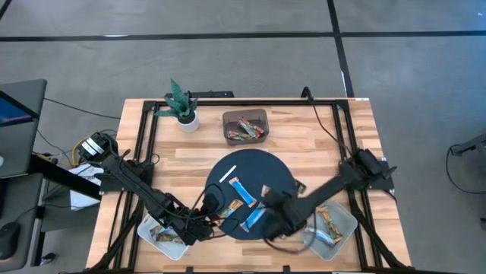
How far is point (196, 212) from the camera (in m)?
0.796
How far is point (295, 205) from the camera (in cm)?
64.5
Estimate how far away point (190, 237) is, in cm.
68.6
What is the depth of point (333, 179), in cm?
63.6
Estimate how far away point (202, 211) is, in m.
0.817
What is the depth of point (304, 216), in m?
0.632
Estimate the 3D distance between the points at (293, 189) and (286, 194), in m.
0.030
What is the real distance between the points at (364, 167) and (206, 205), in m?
0.496
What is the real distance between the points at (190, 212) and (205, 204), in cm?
5.5
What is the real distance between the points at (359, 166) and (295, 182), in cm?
21.4
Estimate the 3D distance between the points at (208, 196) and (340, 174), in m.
0.425
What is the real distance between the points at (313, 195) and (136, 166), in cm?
63.6
